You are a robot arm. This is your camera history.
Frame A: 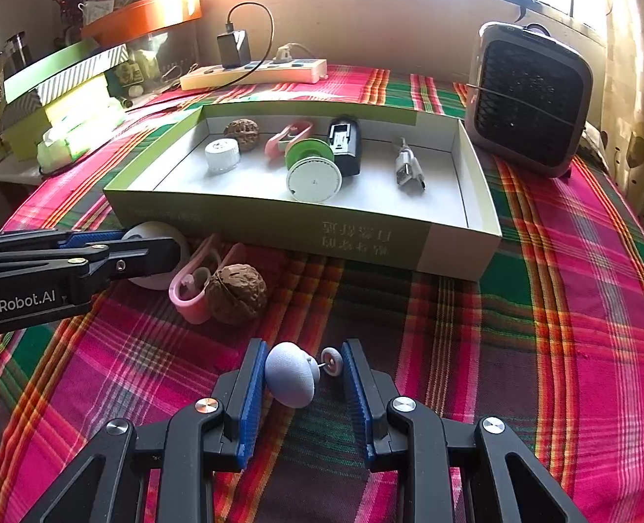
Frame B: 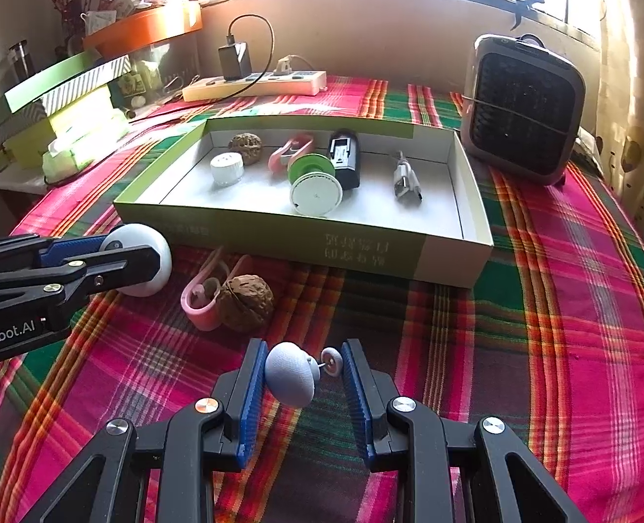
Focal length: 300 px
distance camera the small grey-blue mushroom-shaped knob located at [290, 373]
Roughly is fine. 100mm
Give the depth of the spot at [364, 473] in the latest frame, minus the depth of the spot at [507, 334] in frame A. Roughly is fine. -30mm
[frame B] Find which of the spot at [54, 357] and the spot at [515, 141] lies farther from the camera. the spot at [515, 141]
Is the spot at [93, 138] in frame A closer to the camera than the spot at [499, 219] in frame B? no
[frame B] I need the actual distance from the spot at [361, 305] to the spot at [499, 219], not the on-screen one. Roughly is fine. 140mm
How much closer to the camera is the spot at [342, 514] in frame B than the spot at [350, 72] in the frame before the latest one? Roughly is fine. 352mm
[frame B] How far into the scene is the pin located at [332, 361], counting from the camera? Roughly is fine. 114mm
